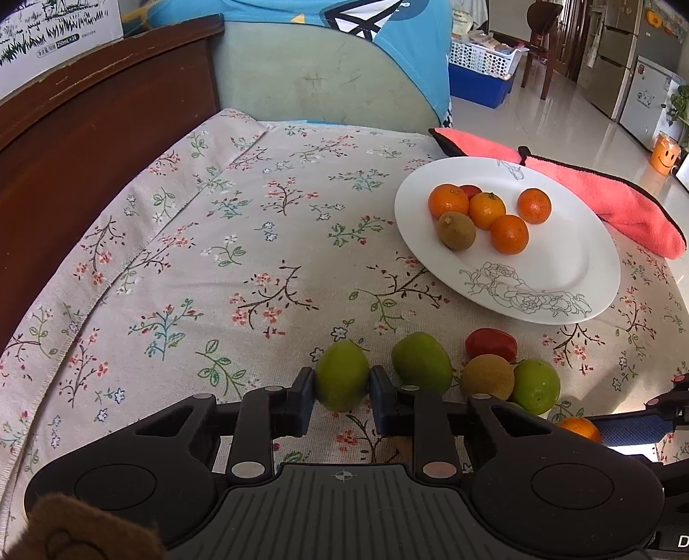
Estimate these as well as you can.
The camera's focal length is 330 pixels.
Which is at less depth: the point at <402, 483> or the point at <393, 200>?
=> The point at <402, 483>
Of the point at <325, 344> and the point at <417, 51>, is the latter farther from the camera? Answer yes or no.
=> Yes
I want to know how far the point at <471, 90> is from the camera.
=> 144.2cm
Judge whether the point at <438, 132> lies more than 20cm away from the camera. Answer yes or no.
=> Yes
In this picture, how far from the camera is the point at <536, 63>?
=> 197.4cm
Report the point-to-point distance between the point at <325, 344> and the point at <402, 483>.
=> 13.2cm
